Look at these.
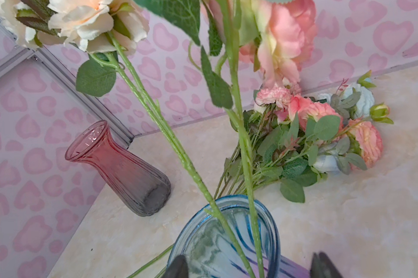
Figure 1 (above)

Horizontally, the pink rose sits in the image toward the right.
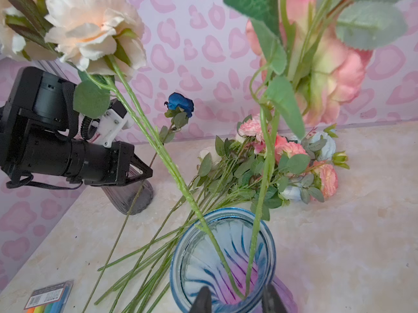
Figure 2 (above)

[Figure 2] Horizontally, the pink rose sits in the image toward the right.
